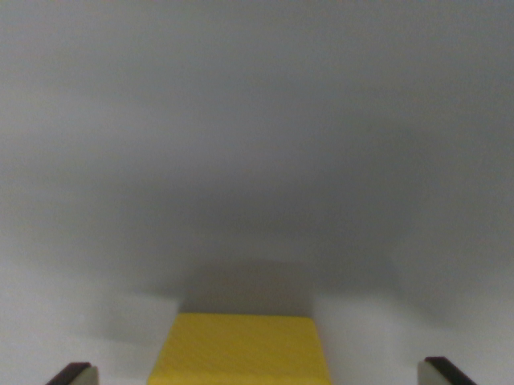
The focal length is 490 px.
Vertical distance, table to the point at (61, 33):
0 centimetres
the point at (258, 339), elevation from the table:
2 centimetres
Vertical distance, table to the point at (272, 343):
2 centimetres
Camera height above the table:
15 centimetres
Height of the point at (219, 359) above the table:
3 centimetres
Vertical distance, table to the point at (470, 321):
0 centimetres
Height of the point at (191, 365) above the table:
4 centimetres
